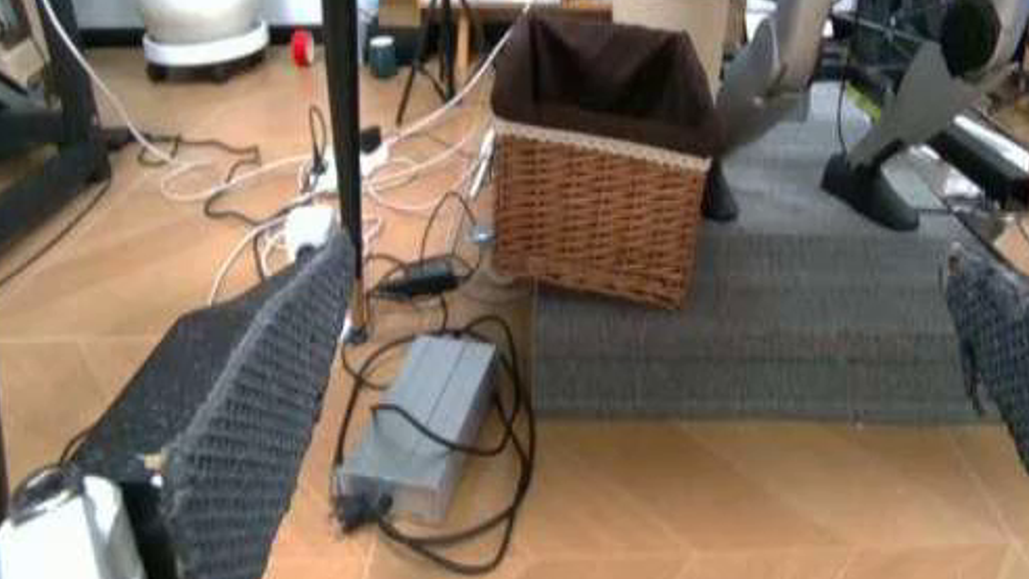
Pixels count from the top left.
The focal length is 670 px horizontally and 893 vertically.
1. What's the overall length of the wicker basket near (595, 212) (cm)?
I make the wicker basket near (595, 212) about 28.3 cm.
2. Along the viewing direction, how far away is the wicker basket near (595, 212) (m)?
Somewhere near 0.945 m.
